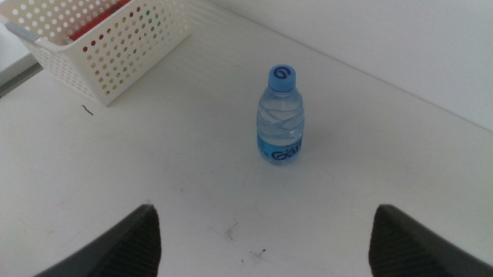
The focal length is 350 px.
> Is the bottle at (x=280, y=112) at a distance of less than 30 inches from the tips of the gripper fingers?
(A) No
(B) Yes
B
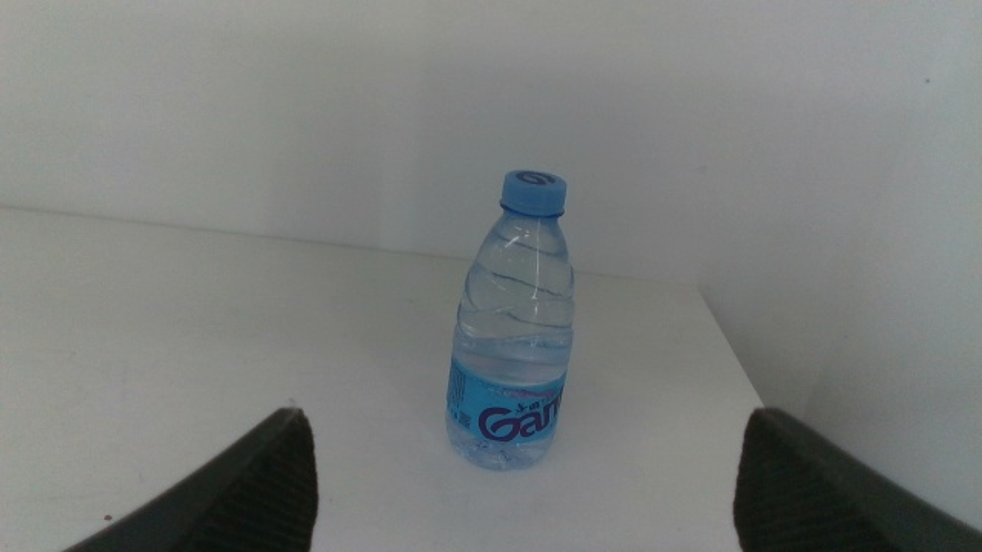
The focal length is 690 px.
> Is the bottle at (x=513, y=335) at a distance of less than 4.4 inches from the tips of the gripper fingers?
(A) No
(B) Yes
A
